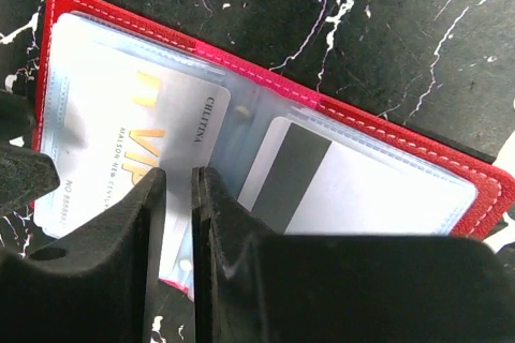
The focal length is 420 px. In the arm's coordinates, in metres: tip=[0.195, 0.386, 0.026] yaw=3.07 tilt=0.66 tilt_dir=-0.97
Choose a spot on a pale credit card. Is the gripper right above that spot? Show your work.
Pale credit card: at (126, 115)
Going straight down, the gripper lands at: (180, 173)
Gap right in the image ≈ -0.021 m
Gap up in the image ≈ 0.019 m
Image right, in the arm's axes = (cos(yaw), sin(yaw)) = (cos(3.07), sin(3.07)) = (-0.997, 0.072)
Image up, in the arm's axes = (-sin(yaw), cos(yaw)) = (-0.072, -0.997)
Move = gap right * image right + gap up * image up = -0.021 * (-0.997, 0.072) + 0.019 * (-0.072, -0.997) = (0.020, -0.020) m
New position = tip + move = (0.195, 0.386) + (0.020, -0.020) = (0.215, 0.366) m
Length of the move = sqrt(0.020^2 + (-0.020)^2) = 0.028 m
Lined up (within 0.02 m)? 0.028 >= 0.02, so no
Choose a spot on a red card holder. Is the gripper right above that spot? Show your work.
Red card holder: at (497, 188)
Going straight down, the gripper lands at: (180, 173)
Gap right in the image ≈ 0.095 m
Gap up in the image ≈ 0.013 m (measured parallel to the ground, though from here the point appears below the landing spot)
Image right, in the arm's axes = (cos(yaw), sin(yaw)) = (cos(3.07), sin(3.07)) = (-0.997, 0.072)
Image up, in the arm's axes = (-sin(yaw), cos(yaw)) = (-0.072, -0.997)
Move = gap right * image right + gap up * image up = 0.095 * (-0.997, 0.072) + 0.013 * (-0.072, -0.997) = (-0.096, -0.006) m
New position = tip + move = (0.195, 0.386) + (-0.096, -0.006) = (0.099, 0.380) m
Length of the move = sqrt((-0.096)^2 + (-0.006)^2) = 0.096 m
Lined up (within 0.02 m)? 0.096 >= 0.02, so no
